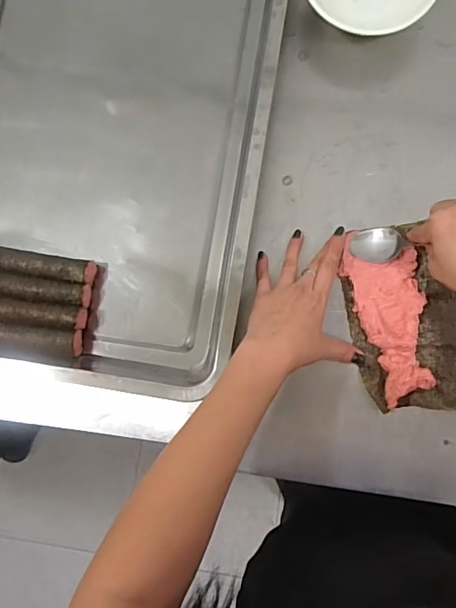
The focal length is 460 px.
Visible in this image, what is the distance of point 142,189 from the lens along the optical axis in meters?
0.525

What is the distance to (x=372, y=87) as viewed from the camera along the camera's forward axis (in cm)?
54.0

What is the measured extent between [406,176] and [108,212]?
0.340 metres

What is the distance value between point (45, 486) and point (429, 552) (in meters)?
1.225

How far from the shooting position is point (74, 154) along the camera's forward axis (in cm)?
54.1

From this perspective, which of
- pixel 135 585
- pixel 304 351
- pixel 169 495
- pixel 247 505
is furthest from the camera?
pixel 247 505

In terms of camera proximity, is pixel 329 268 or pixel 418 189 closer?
pixel 329 268

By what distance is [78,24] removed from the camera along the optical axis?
55.2cm

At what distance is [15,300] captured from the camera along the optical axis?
1.621ft

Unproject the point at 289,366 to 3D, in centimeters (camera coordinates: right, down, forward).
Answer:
(5.5, 5.6, 39.4)

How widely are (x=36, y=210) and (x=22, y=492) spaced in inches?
41.12

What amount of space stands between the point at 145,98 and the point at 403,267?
13.57 inches

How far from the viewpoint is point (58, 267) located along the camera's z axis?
0.496m

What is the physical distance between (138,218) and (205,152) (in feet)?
0.343

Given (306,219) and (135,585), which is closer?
(135,585)

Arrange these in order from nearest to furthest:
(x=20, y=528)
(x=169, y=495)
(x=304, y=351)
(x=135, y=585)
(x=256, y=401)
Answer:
(x=135, y=585) < (x=169, y=495) < (x=256, y=401) < (x=304, y=351) < (x=20, y=528)

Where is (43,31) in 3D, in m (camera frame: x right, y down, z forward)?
(-0.210, -0.312, 0.560)

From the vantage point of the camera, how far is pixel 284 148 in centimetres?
52.0

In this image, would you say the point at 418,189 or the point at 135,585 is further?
the point at 418,189

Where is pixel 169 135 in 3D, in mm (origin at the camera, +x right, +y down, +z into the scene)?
(-63, -187, 529)

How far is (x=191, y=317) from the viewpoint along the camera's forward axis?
19.51 inches

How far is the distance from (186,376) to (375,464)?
0.700 ft

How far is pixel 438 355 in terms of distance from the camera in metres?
0.460
